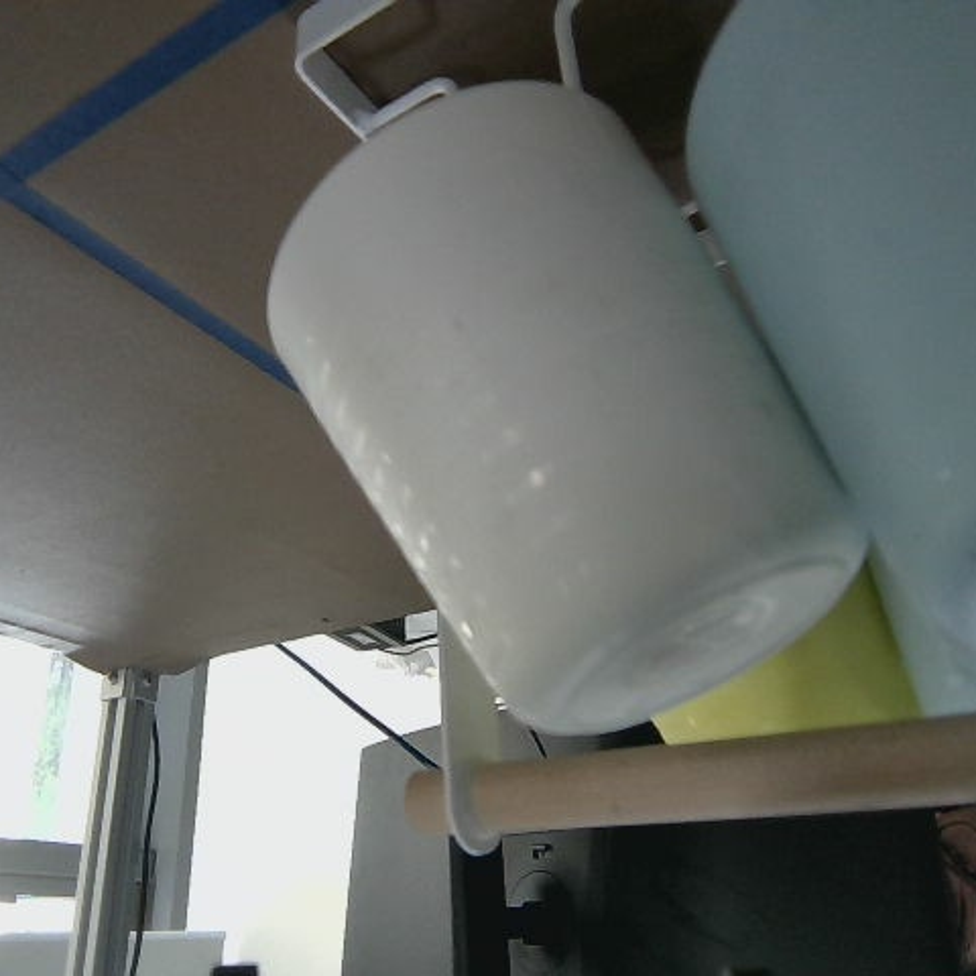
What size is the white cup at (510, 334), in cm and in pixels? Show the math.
Physical size ≈ 9.9 cm
Endpoints: (386, 128), (719, 682)
Apparent size = √((719 − 386)² + (682 − 128)²) = 646 px
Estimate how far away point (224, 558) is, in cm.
53.6
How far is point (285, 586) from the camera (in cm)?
57.9
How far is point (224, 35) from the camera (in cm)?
22.4
